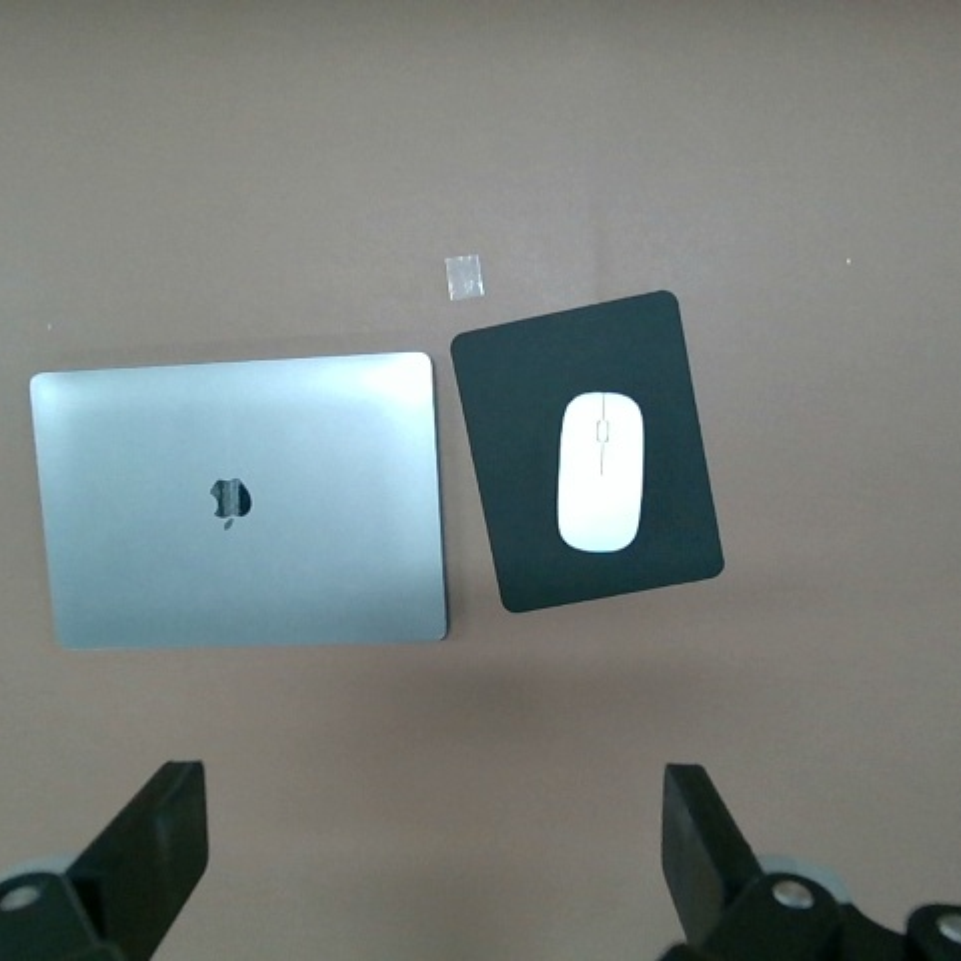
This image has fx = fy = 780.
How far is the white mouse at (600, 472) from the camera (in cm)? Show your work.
Real size: about 11.3 cm
Opposite edges: (597, 552), (604, 394)
Apparent size = sqrt((604 - 597)^2 + (552 - 394)^2) = 158 px
Depth = focal length * real size / apparent size = 780 * 11.3 / 158 = 55.8 cm
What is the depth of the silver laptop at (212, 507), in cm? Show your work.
Real size: about 29.9 cm
Opposite edges: (45, 516), (437, 495)
Apparent size = sqrt((437 - 45)^2 + (516 - 495)^2) = 393 px
Depth = focal length * real size / apparent size = 780 * 29.9 / 393 = 59.3 cm
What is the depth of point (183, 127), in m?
0.55
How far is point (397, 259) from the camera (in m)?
0.55
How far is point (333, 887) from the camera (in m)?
0.61
